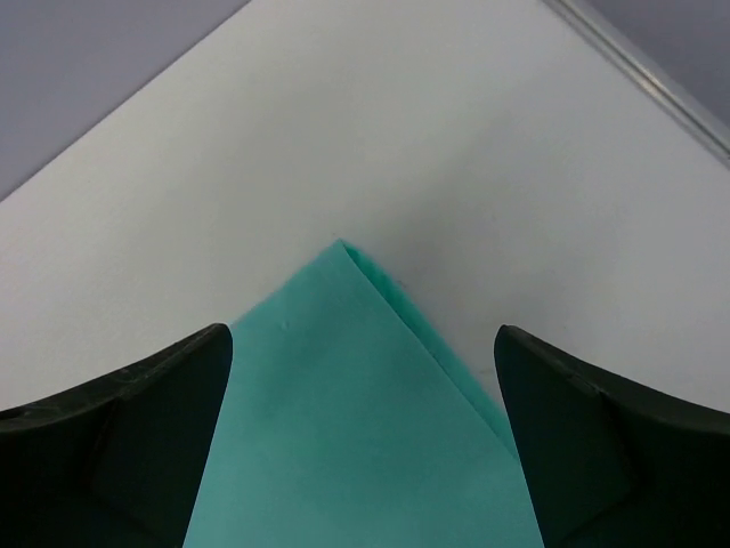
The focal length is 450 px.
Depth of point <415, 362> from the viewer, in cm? Point <415, 362> sits about 22.9 cm away.
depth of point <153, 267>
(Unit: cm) About 23.5 cm.
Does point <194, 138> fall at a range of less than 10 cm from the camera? No
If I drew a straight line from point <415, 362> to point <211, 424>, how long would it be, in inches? It comes to 4.8 in.
